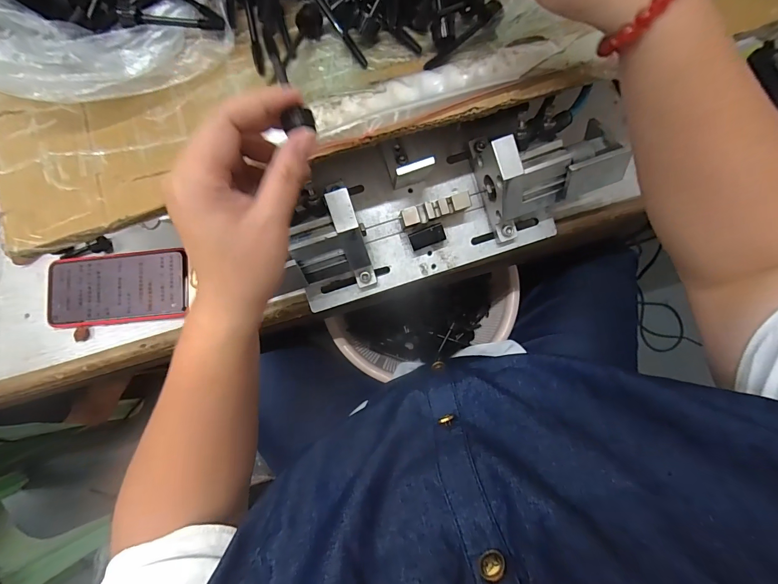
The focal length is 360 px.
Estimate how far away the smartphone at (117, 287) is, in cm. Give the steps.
Opposite edges: (46, 296), (187, 281)
Physical span parallel to the image plane ≈ 15.7 cm
Span in the image = √((187 − 46)² + (296 − 281)²) = 142 px
Distance from the camera = focal length × physical span / span in the image = 360 × 15.7 / 142 = 39.8 cm
